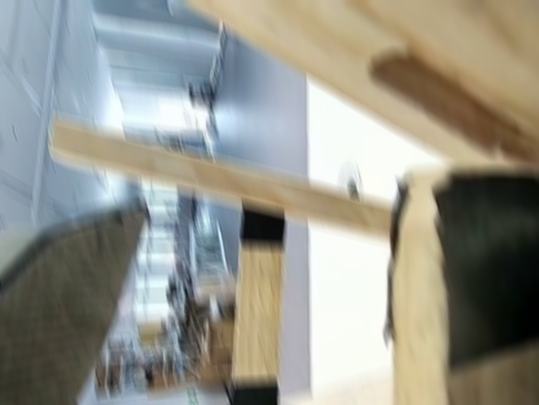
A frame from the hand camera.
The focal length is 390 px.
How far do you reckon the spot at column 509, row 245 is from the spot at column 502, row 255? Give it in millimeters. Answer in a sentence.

I'd say 2 millimetres.

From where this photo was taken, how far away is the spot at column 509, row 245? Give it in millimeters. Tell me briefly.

66 millimetres or so.

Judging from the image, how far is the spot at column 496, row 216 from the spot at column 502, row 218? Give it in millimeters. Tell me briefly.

Looks like 1 millimetre.

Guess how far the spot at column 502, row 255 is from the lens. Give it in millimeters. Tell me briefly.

Estimated at 67 millimetres.

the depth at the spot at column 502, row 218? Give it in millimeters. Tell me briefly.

Depth: 67 millimetres.

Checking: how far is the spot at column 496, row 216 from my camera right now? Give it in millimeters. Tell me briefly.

About 68 millimetres from the camera.

